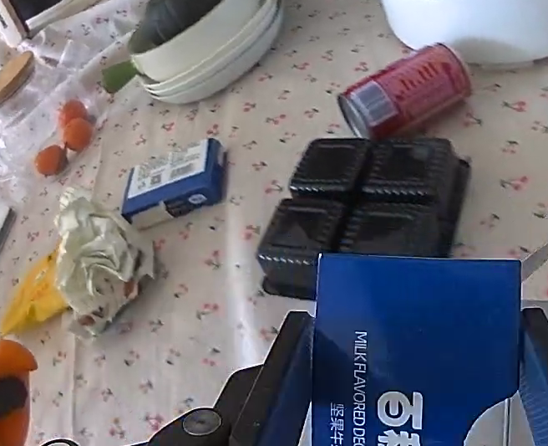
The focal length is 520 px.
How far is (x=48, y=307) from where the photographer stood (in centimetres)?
40.4

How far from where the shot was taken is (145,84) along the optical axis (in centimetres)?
51.0

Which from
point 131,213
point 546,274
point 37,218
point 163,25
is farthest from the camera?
point 37,218

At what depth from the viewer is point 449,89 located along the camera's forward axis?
0.328 meters

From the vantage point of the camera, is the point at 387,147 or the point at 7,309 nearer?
the point at 387,147

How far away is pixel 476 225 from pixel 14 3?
630 mm

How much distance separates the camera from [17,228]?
0.552 m

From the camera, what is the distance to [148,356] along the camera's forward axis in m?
0.359

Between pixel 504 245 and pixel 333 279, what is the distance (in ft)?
0.632

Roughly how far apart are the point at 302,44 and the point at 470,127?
223mm

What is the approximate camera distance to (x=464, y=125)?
344 mm

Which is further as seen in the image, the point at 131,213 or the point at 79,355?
the point at 131,213

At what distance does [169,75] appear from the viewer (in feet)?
1.608

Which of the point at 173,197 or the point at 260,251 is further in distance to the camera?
the point at 173,197

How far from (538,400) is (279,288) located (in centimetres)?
23.7

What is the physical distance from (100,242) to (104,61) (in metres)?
0.337

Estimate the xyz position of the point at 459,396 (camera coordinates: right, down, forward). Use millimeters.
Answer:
(39, 39, 103)

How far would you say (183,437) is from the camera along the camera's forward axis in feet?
0.256

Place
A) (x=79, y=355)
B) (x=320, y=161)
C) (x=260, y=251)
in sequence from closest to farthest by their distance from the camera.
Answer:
(x=260, y=251) → (x=320, y=161) → (x=79, y=355)

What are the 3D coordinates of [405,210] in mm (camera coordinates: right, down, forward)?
(72, -7, 278)

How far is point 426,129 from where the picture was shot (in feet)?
1.169

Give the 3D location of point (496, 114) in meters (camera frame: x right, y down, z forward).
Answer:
(0.158, -0.078, 0.338)

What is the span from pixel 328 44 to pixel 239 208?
0.201 metres
